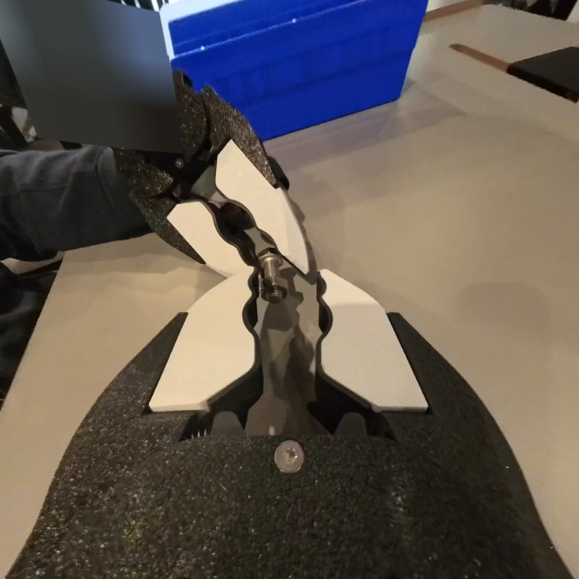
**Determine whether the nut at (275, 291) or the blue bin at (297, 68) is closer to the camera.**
The nut, it seems.

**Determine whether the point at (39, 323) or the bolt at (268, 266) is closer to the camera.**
The bolt at (268, 266), it seems.

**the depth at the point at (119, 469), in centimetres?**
Close to 5.0 cm.

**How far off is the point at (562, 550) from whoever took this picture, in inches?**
Close to 4.0 in.

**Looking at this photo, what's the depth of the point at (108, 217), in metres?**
The depth is 0.246 m.

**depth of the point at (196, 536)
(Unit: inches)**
1.5 in.

